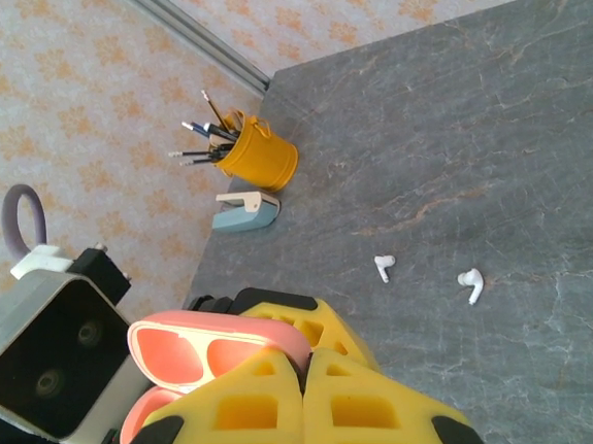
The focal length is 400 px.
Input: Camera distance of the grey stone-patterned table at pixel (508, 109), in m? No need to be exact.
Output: 0.42m
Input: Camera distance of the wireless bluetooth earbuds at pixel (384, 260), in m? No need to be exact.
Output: 0.46m
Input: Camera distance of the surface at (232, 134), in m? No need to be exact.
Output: 0.63m
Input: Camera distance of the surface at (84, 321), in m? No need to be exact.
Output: 0.13m
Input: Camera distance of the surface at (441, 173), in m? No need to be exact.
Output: 0.46m
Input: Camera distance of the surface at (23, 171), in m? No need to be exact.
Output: 0.66m
